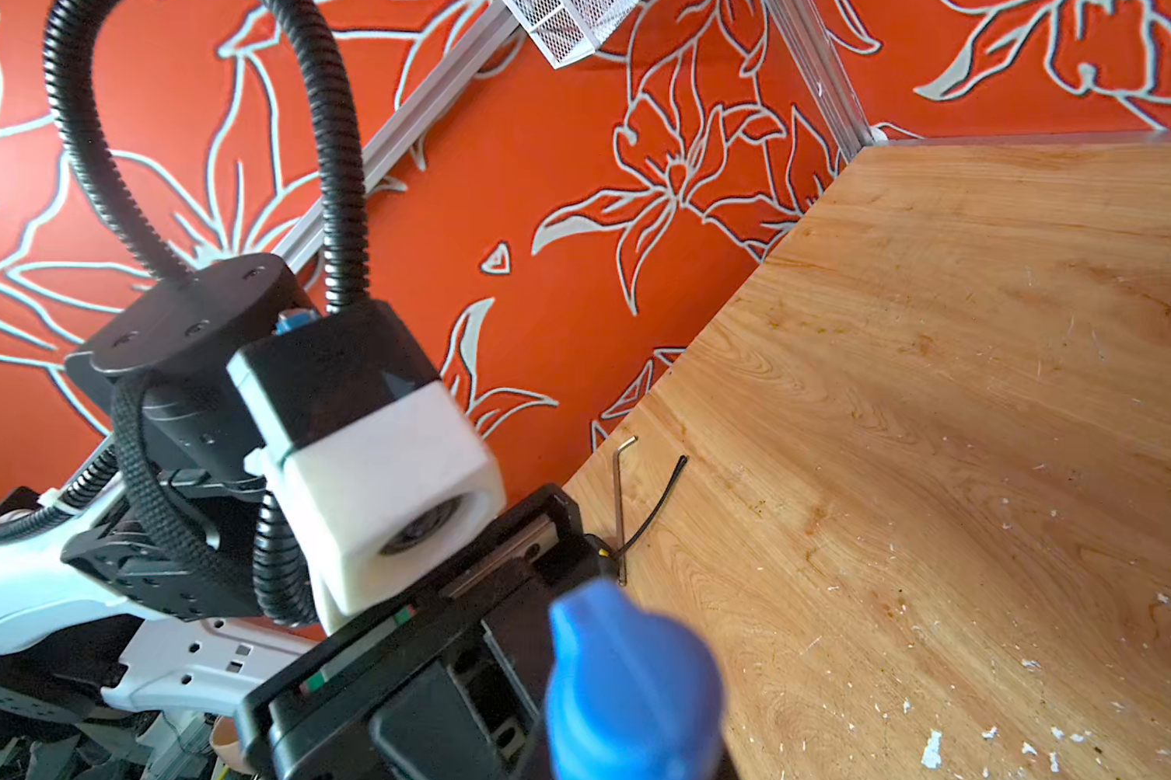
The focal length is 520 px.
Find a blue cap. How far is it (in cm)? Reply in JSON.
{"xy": [634, 705], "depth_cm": 7.5}
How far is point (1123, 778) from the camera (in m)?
0.259
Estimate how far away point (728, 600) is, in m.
0.459
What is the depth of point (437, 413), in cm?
9.7
